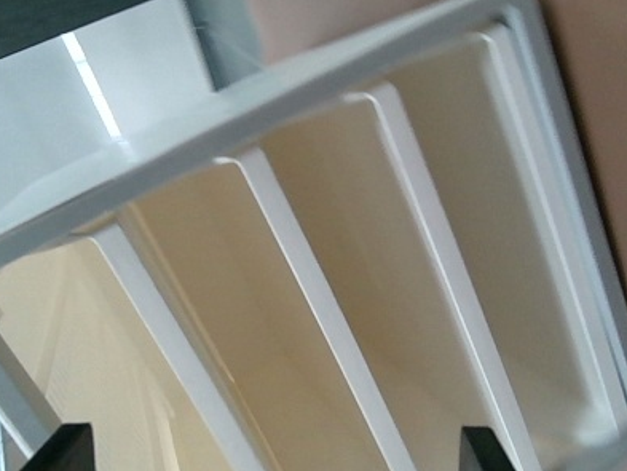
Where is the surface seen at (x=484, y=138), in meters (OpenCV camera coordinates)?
(0.093, -0.053, 0.335)

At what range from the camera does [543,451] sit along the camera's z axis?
374mm

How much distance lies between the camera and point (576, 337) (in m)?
0.357

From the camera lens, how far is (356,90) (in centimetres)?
27.4

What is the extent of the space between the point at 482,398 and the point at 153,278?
0.670ft

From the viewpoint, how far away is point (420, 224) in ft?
0.981

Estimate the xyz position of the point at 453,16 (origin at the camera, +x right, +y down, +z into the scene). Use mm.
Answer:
(63, -98, 276)

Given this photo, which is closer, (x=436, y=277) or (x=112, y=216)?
(x=112, y=216)

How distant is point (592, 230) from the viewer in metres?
0.323

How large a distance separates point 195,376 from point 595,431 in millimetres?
253

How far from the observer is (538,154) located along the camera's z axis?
311 mm

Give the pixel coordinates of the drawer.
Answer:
(90,364)

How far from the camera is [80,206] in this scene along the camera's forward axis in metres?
0.244

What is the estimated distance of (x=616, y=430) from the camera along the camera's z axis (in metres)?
0.366

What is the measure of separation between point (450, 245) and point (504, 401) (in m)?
0.096

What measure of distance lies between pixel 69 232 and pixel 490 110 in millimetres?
214

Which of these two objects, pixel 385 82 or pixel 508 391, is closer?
pixel 385 82

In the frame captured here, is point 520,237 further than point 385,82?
Yes
